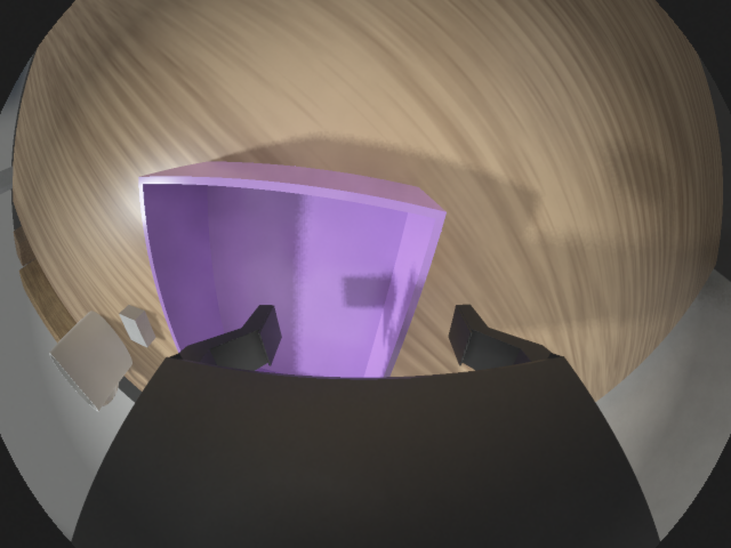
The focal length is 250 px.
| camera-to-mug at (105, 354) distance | 6.1 inches |
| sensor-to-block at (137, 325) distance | 5.7 inches |
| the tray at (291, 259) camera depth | 4.8 inches |
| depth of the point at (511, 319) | 5.5 inches |
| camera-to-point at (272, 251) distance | 4.7 inches |
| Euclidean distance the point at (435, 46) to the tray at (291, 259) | 4.9 inches |
